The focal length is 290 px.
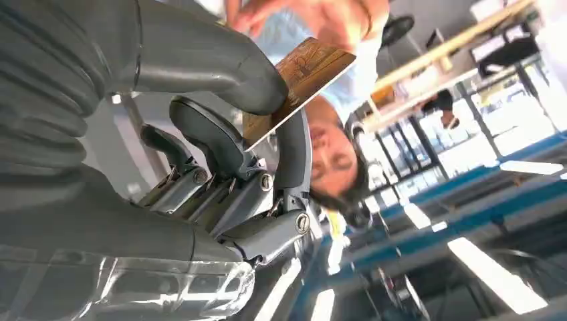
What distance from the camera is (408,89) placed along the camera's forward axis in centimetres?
269.8

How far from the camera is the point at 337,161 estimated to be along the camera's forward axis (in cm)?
63.3
